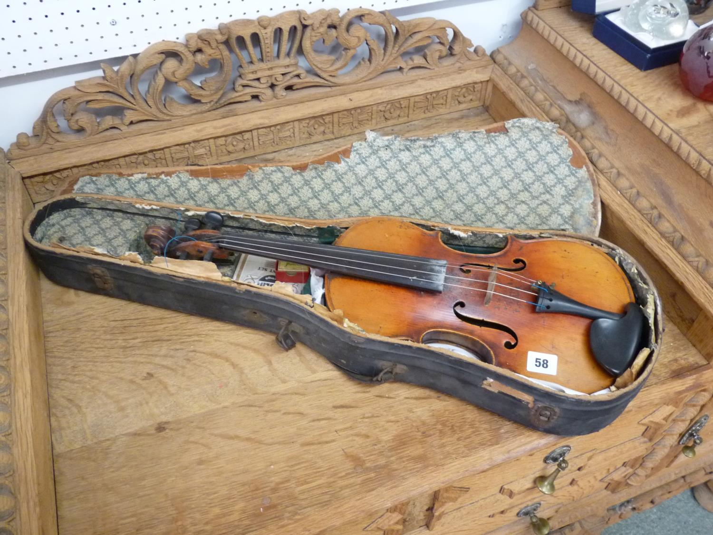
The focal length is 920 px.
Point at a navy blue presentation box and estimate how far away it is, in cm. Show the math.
Position in the image: (634, 45)
Edges: (593, 29), (675, 62)
Span in pixels = √((675 − 593)² + (62 − 29)²) = 88 px
Physical span ≈ 12.3 cm
Depth = focal length × physical span ÷ span in pixels = 920 × 12.3 ÷ 88 = 128.6 cm
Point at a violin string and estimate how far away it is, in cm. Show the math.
Position in the image: (423, 280)
Edges: (241, 246), (540, 306)
Span in pixels = √((540 − 241)² + (306 − 246)²) = 305 px
Physical span ≈ 35.8 cm
Depth = focal length × physical span ÷ span in pixels = 920 × 35.8 ÷ 305 = 108.0 cm
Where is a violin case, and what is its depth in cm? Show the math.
Position in the image: (328, 209)
Edges: (28, 222), (644, 273)
Span in pixels = √((644 − 28)² + (273 − 222)²) = 618 px
Physical span ≈ 79.4 cm
Depth = focal length × physical span ÷ span in pixels = 920 × 79.4 ÷ 618 = 118.2 cm
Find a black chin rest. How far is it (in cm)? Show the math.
Position in the image: (617, 339)
Edges: (603, 367), (636, 304)
Span in pixels = √((636 − 603)² + (367 − 304)²) = 71 px
Physical span ≈ 8.1 cm
Depth = focal length × physical span ÷ span in pixels = 920 × 8.1 ÷ 71 = 105.0 cm
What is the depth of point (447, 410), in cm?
108.1
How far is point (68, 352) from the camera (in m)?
1.11
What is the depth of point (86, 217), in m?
1.18
